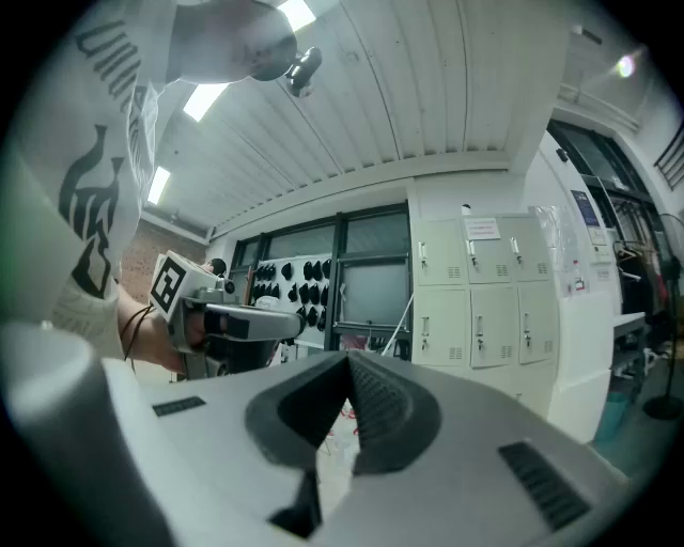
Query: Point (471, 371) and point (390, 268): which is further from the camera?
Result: Point (390, 268)
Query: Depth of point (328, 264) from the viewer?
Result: Approximately 2110 mm
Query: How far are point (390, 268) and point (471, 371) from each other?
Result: Approximately 1271 mm
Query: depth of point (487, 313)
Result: Approximately 685 mm
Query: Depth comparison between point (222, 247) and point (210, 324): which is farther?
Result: Point (222, 247)
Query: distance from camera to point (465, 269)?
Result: Approximately 797 mm
